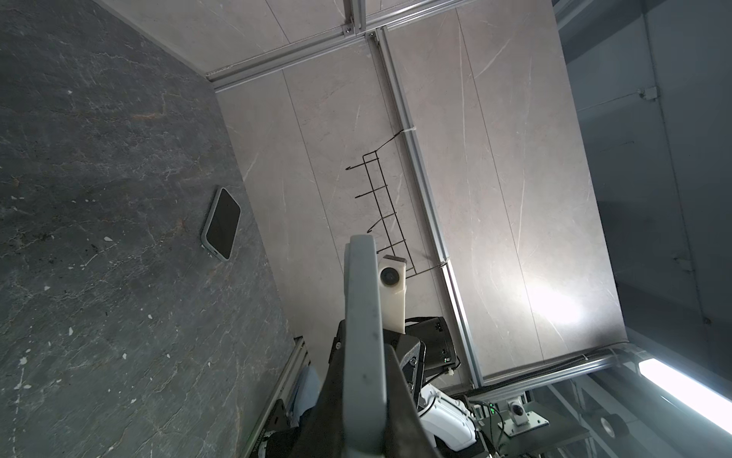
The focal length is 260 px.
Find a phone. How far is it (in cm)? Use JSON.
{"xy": [219, 229], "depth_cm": 51.9}
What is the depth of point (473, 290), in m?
0.759
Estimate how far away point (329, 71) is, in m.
0.723
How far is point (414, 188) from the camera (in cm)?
73.9
